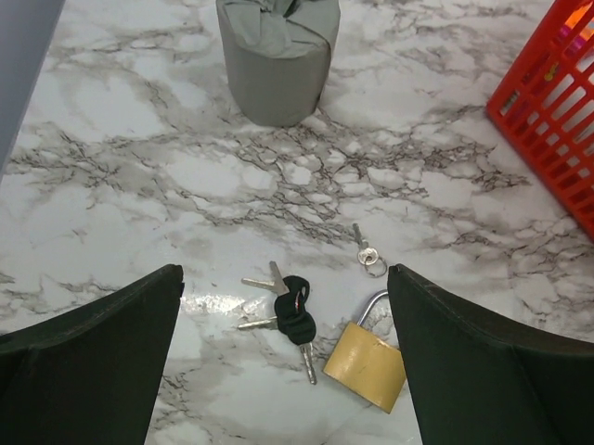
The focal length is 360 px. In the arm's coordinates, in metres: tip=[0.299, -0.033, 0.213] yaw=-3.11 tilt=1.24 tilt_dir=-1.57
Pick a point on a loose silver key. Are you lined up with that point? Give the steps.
Loose silver key: pixel (365, 250)
Where the gripper would land if it went straight down: (272, 323)
Gap right in the image ~ 0.089 m
Gap up in the image ~ 0.070 m
Image right, in the arm's axes = (cos(yaw), sin(yaw)) = (cos(-3.11), sin(-3.11)) = (-1.000, -0.032)
Image up, in the arm's axes = (-sin(yaw), cos(yaw)) = (0.032, -1.000)
Move = gap right * image right + gap up * image up = 0.089 * (-1.000, -0.032) + 0.070 * (0.032, -1.000) = (-0.087, -0.073) m
New position = tip + move = (0.299, -0.033) + (-0.087, -0.073) = (0.212, -0.106) m
Distance to move = sqrt((-0.087)**2 + (-0.073)**2) = 0.114 m
Lined up (within 0.02 m)? 0.114 >= 0.02, so no
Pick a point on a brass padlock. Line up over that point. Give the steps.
Brass padlock: pixel (368, 364)
Where the gripper would land if it went straight down: (272, 323)
Gap right in the image ~ 0.082 m
Gap up in the image ~ -0.036 m
Image right, in the arm's axes = (cos(yaw), sin(yaw)) = (cos(-3.11), sin(-3.11)) = (-1.000, -0.032)
Image up, in the arm's axes = (-sin(yaw), cos(yaw)) = (0.032, -1.000)
Move = gap right * image right + gap up * image up = 0.082 * (-1.000, -0.032) + (-0.036) * (0.032, -1.000) = (-0.083, 0.033) m
New position = tip + move = (0.299, -0.033) + (-0.083, 0.033) = (0.216, 0.000) m
Distance to move = sqrt((-0.083)**2 + 0.033**2) = 0.089 m
Lined up before the move (within 0.02 m)? 0.089 >= 0.02, so no
